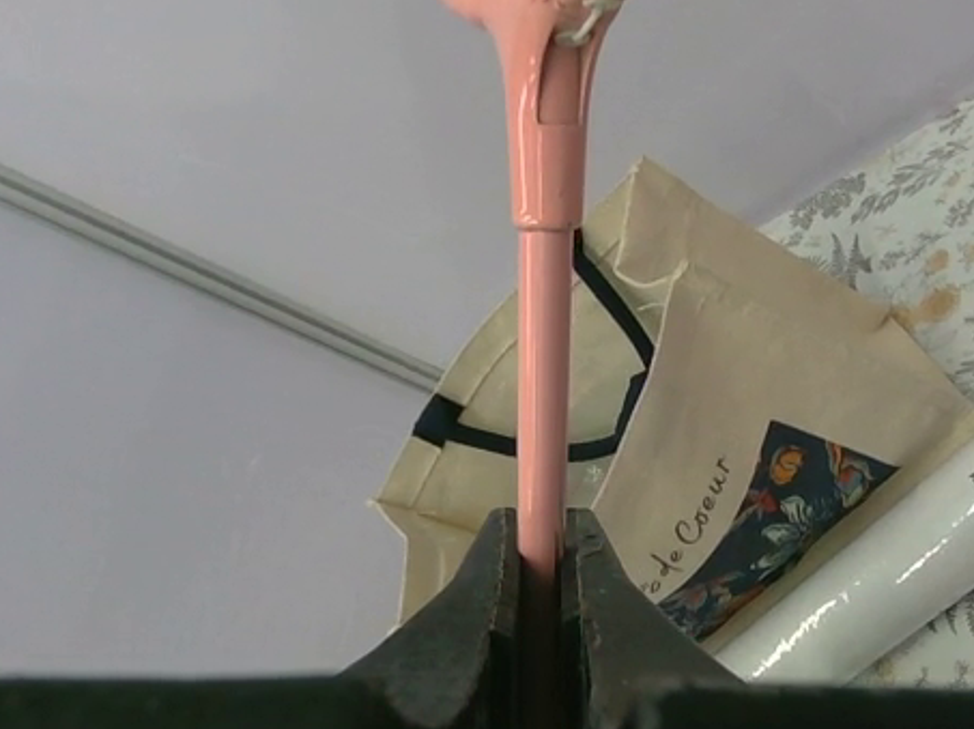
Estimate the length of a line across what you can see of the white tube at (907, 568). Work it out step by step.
Actual size ≈ 6.3 cm
Edges: (871, 525), (943, 610)
Apparent size = sqrt((943 - 871)^2 + (610 - 525)^2) = 111 px
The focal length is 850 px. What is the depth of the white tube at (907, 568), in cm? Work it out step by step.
Depth = focal length * actual size / apparent size = 850 * 6.3 / 111 = 48.2 cm
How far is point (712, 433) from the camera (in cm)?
45.3
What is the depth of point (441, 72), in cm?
71.4
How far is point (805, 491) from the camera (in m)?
0.508
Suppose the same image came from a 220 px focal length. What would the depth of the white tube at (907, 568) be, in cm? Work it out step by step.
Depth = focal length * actual size / apparent size = 220 * 6.3 / 111 = 12.5 cm
